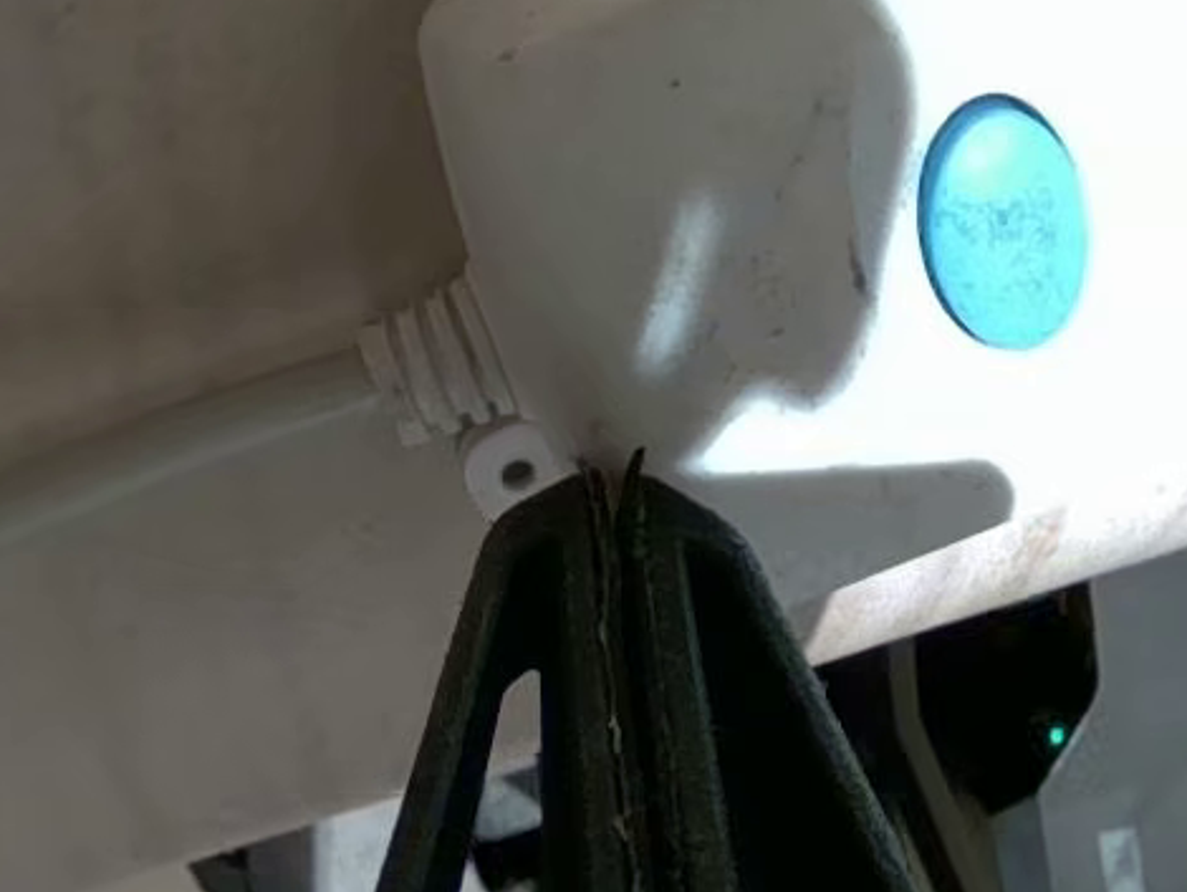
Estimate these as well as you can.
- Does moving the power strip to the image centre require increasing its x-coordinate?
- no
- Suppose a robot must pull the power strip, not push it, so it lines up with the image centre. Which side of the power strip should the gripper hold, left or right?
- left
